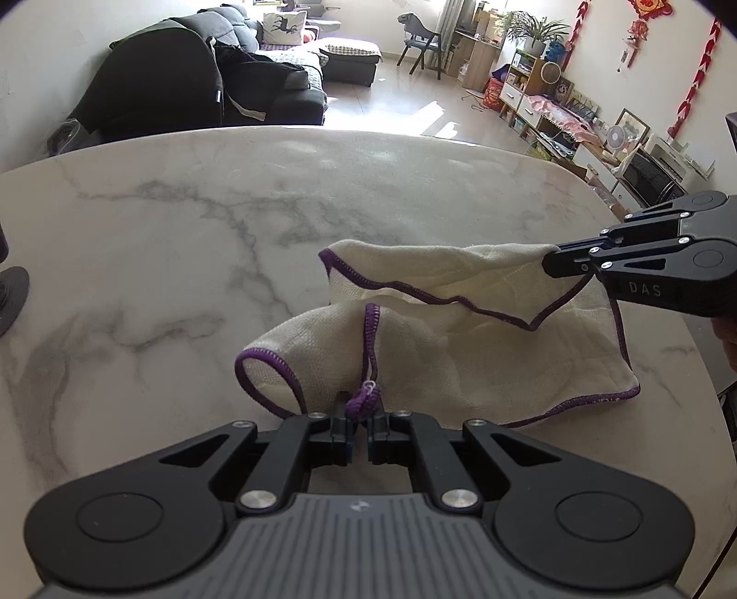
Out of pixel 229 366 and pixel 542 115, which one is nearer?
pixel 229 366

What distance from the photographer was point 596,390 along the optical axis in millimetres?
203

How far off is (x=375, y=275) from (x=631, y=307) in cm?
30.1

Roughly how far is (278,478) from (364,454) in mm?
105

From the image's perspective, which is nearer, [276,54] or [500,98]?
[276,54]

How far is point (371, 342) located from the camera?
0.151m

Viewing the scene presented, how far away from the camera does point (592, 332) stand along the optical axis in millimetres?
219

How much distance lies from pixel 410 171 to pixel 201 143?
23.8cm

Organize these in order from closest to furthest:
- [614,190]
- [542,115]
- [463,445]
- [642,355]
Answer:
[463,445], [642,355], [614,190], [542,115]

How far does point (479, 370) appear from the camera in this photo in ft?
0.632

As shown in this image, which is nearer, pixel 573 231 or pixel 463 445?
pixel 463 445

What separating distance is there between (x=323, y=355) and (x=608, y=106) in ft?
9.820

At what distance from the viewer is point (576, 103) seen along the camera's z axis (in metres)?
2.045

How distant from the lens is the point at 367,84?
8.609 feet

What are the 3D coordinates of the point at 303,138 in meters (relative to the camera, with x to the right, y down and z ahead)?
(-0.063, -0.203, 0.350)

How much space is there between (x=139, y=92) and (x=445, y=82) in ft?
12.570

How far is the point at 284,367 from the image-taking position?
5.25 inches

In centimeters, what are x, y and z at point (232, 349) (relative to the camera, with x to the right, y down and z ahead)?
(-7.3, 1.9, 19.0)

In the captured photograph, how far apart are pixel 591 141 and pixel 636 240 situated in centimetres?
259.3

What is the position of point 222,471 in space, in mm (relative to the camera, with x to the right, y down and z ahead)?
(-31, 35, 68)

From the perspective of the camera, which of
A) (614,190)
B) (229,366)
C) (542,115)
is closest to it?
(229,366)

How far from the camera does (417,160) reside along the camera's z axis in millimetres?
356

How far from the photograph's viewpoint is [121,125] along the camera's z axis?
2.372 ft
